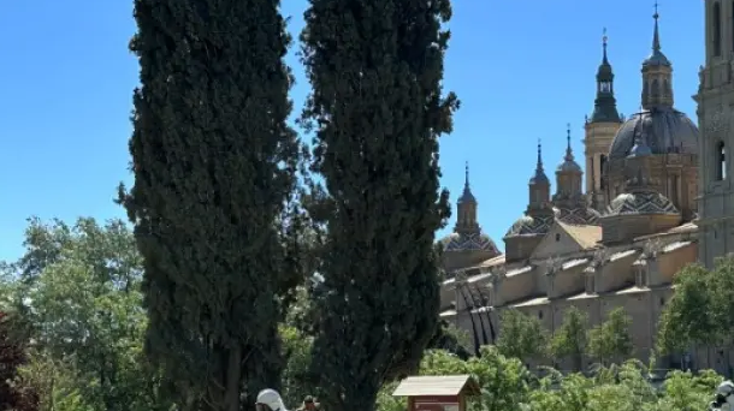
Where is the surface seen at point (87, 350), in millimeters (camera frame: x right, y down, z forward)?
(-9064, 4714, 43725)

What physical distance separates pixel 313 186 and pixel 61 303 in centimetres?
2715

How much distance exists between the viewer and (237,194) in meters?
18.6

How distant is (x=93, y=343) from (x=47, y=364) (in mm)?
2817

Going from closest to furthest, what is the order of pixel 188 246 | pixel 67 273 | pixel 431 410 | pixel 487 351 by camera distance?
pixel 188 246, pixel 431 410, pixel 487 351, pixel 67 273

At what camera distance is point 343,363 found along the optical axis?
18.9 m

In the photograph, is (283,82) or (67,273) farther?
(67,273)

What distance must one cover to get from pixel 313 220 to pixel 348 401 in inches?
105

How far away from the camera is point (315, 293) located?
1944cm

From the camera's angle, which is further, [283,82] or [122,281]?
[122,281]

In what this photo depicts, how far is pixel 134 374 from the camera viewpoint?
131 feet

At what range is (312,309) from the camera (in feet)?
63.7

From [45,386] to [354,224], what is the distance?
27.8 metres

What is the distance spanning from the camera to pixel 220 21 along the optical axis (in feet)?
61.9

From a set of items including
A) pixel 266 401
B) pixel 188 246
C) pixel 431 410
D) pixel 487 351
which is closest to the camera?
pixel 266 401

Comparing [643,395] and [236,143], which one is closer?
[236,143]

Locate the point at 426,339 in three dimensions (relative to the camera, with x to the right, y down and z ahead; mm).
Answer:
(859, 1938, 19179)

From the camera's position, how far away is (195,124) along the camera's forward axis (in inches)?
734

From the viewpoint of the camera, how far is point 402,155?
18.8 metres

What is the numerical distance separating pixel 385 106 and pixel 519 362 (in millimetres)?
21667

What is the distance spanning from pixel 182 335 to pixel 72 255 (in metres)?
37.1

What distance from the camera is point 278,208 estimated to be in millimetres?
19012

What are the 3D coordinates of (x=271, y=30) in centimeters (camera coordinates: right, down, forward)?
(-137, -252, 1939)
